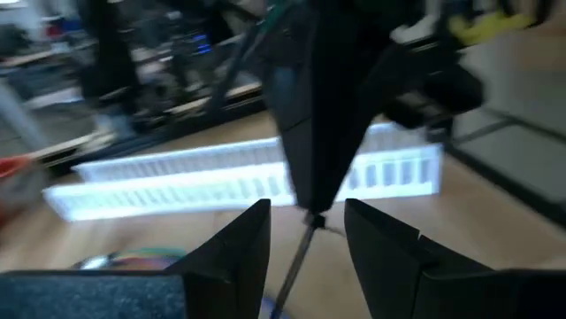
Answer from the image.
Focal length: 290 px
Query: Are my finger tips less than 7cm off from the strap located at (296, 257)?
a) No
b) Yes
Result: a
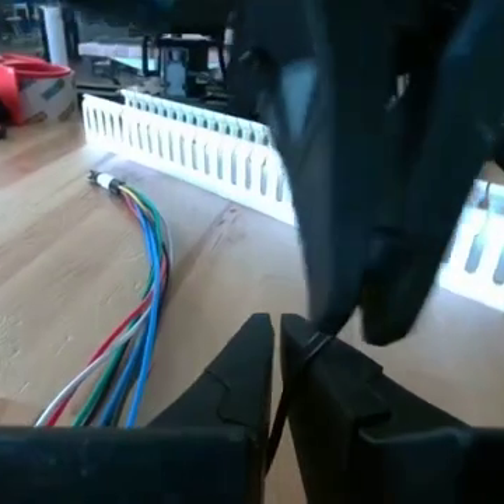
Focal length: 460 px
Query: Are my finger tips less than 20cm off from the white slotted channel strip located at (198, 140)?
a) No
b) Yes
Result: a
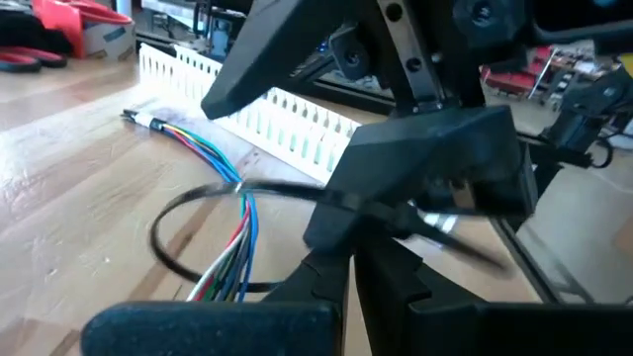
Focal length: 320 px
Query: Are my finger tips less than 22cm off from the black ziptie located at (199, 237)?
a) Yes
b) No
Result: a
